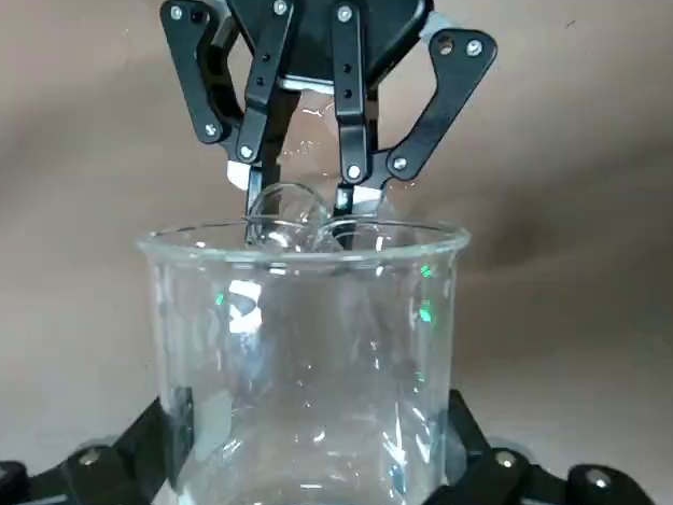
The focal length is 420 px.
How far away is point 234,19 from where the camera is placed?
16.9 cm

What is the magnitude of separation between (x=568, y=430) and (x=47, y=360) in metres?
0.42

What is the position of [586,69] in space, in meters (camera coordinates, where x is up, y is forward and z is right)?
(0.150, 0.340, 0.204)

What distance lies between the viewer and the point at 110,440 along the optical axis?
32.6 cm

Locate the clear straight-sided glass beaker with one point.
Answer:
(306, 360)

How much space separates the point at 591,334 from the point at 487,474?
291 millimetres

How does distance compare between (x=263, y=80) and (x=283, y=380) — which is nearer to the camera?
(x=263, y=80)

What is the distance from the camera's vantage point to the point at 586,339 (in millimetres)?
326

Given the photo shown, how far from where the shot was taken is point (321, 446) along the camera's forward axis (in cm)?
18.5

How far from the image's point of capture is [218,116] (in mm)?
180

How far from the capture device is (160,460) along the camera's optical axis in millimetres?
116

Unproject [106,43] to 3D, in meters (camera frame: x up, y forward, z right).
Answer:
(0.177, 0.353, -0.195)

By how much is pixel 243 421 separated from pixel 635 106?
1.235 ft

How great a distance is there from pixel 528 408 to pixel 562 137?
21.9 centimetres

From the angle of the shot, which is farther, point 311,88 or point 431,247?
point 431,247

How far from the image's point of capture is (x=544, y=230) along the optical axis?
0.33m

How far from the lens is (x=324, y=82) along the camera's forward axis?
163 mm

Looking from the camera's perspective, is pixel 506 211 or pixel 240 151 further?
pixel 506 211
